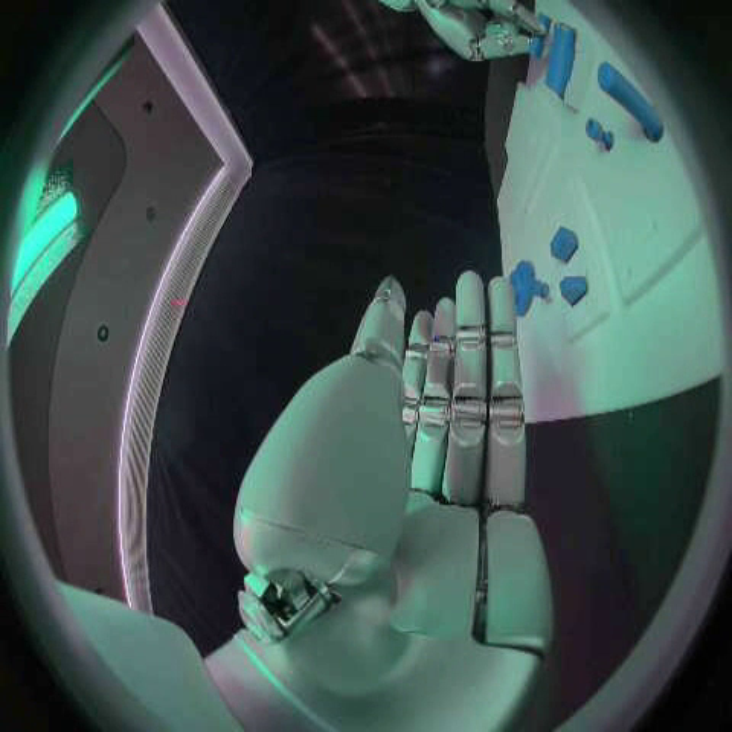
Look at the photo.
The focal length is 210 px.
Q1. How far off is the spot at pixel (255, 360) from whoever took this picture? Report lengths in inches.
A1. Approx. 32.2 in.

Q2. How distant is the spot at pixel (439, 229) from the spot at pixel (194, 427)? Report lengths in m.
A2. Approx. 1.403 m.

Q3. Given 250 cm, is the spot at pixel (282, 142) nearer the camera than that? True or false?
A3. True.

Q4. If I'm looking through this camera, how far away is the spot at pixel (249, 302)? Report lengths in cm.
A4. Approx. 91.0 cm.

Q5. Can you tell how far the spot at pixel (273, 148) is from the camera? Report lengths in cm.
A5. Approx. 120.9 cm.

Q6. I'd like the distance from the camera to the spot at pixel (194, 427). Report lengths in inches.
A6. Approx. 33.2 in.

